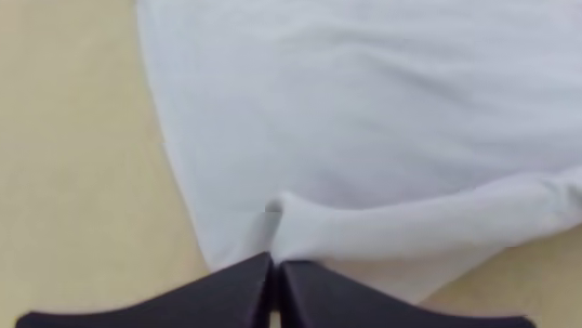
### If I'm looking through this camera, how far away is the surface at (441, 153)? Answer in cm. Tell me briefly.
25.2 centimetres from the camera.

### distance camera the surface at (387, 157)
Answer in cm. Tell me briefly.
Somewhere near 24.9 centimetres.

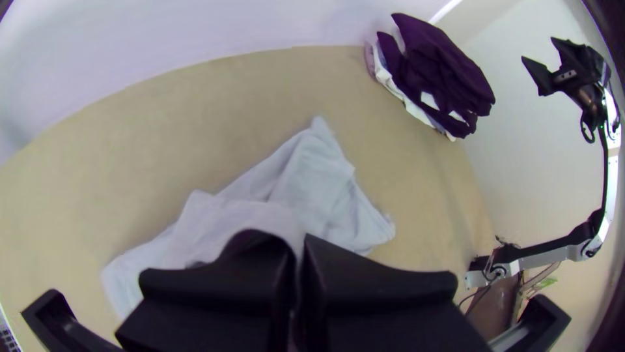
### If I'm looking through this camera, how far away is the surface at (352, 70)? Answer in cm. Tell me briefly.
44.4 centimetres from the camera.

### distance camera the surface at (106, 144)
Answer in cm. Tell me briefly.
Somewhere near 21.7 centimetres.

